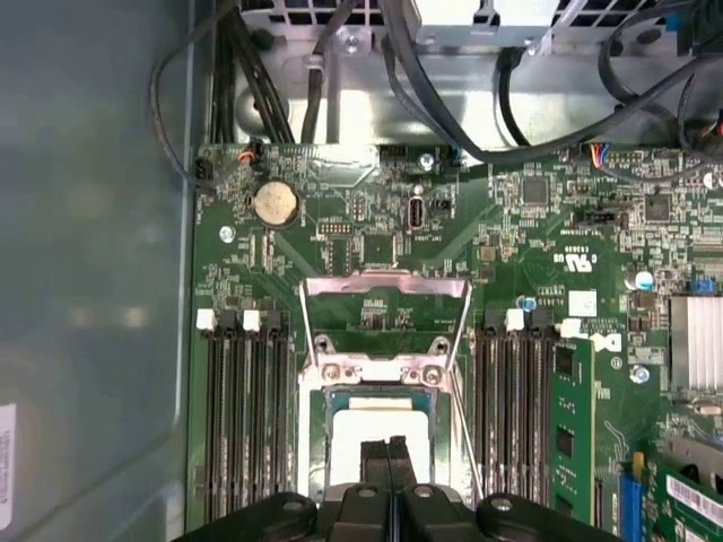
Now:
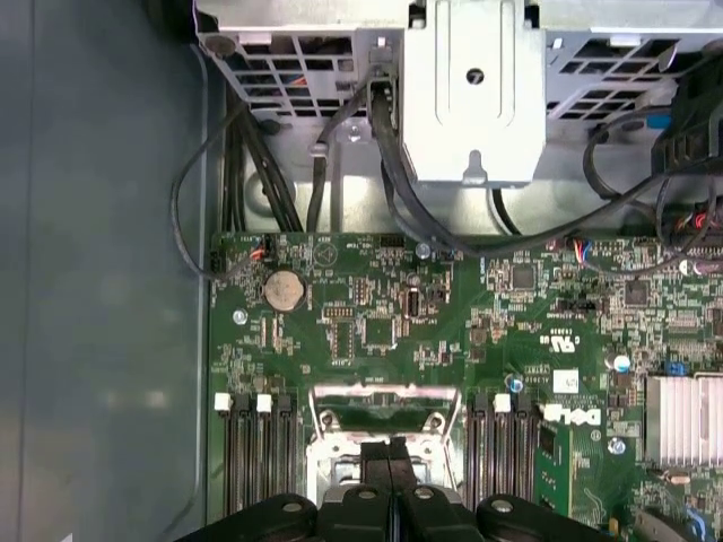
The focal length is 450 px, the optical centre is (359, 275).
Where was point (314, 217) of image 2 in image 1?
[309, 133]
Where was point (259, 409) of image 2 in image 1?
[246, 328]
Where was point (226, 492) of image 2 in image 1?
[209, 422]
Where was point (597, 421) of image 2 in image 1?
[617, 347]
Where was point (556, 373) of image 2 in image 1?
[572, 294]
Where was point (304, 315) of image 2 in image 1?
[297, 232]
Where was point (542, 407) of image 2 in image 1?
[559, 325]
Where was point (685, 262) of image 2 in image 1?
[709, 175]
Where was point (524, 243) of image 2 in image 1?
[536, 149]
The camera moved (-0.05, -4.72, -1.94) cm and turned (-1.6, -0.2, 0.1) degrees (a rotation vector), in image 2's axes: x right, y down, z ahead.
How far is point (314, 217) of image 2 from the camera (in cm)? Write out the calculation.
Match in image 1: (309, 133)
Lens distortion: small
Corrected for the turn = (309, 133) rotated by (1.6, 0.2, -0.1) degrees = (310, 119)
Shift in y = 119 − 217 = -98 px
Pixels from centre = 119 − 275 = -156 px
Depth = (focal length × move down − pixels from centre × move ahead) ÷ shift = (450 × (-4.72) − (-156) × (-1.94)) ÷ (-98) = (-2124 − 302.64) ÷ (-98) = -2426.64 ÷ (-98) = 24.8 cm
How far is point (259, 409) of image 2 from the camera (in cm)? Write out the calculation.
Match in image 1: (246, 328)
Lens distortion: small
Corrected for the turn = (246, 328) rotated by (1.6, 0.2, -0.1) degrees = (248, 315)
Shift in y = 315 − 409 = -94 px
Pixels from centre = 315 − 275 = 40 px
Depth = (focal length × move down − pixels from centre × move ahead) ÷ shift = (450 × (-4.72) − 40 × (-1.94)) ÷ (-94) = (-2124 − (-77.6)) ÷ (-94) = -2046.4 ÷ (-94) = 21.8 cm
